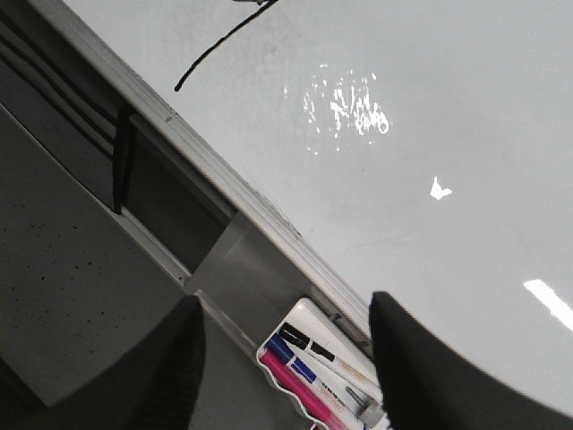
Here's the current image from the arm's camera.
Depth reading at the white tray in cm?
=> around 46.5 cm
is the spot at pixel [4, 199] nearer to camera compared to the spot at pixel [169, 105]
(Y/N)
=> N
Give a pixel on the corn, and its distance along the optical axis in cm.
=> no corn in this image
